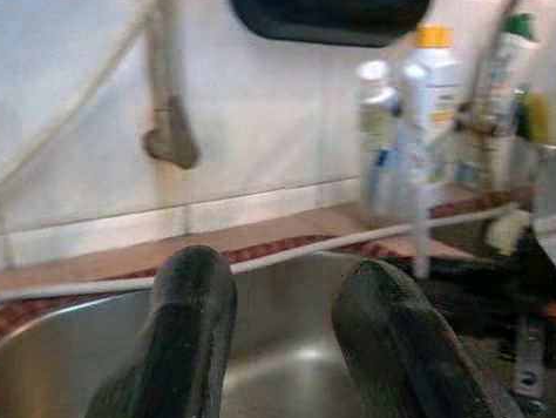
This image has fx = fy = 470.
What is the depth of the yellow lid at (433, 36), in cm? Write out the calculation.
Physical size ≈ 4.0 cm
Opposite edges: (417, 36), (448, 36)
Apparent size = 448 − 417 = 31 px
Distance from the camera = focal length × physical size / apparent size = 470 × 4.0 / 31 = 60.6 cm
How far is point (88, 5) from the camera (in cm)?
42.4
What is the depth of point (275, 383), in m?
0.543
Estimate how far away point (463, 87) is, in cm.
68.4
